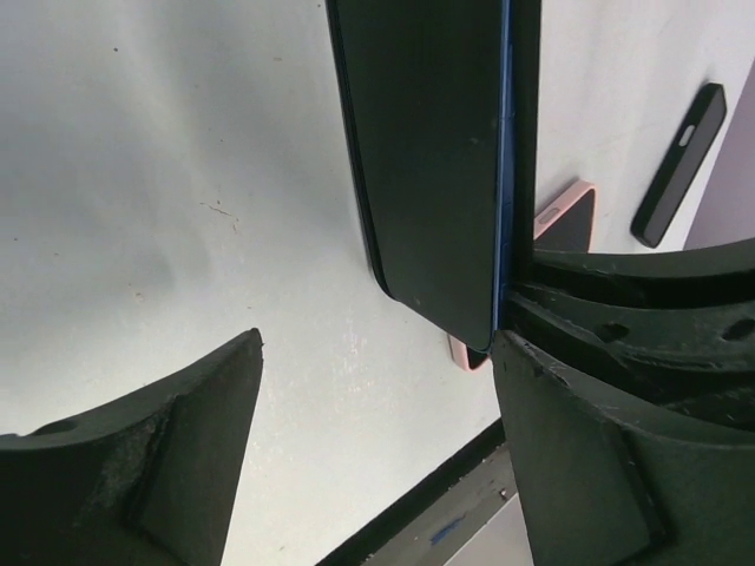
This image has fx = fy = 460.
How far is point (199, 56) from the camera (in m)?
0.129
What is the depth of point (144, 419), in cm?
8.0
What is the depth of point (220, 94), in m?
0.137
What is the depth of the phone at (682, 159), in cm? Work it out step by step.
Real size ≈ 15.5 cm
Edges: (640, 242), (721, 85)
Apparent size = sqrt((721 - 640)^2 + (242 - 85)^2) = 177 px
Depth = focal length * real size / apparent size = 460 * 15.5 / 177 = 40.3 cm
